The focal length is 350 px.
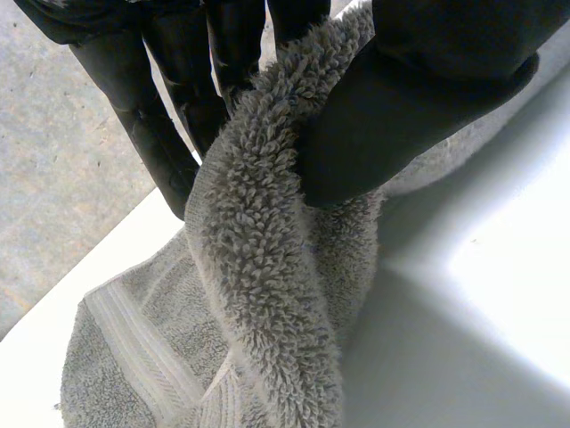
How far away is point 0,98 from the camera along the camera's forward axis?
1.762 feet

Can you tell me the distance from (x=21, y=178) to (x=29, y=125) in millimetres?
89

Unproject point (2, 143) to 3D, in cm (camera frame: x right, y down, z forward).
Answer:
(-45.1, -11.7, 55.1)

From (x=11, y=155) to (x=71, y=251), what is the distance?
0.614 feet

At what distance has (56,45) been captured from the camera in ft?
1.817

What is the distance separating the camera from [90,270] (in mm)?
581

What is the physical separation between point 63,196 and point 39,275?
149 millimetres

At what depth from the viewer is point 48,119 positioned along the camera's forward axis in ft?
1.874

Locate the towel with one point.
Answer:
(267, 294)

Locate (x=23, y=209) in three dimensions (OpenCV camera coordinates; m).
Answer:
(-0.443, -0.013, 0.585)

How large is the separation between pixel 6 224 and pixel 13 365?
0.231 m

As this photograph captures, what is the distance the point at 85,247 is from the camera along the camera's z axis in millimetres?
643

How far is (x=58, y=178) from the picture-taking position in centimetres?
59.8

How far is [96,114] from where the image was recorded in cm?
60.1

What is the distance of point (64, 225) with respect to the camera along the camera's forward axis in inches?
24.40
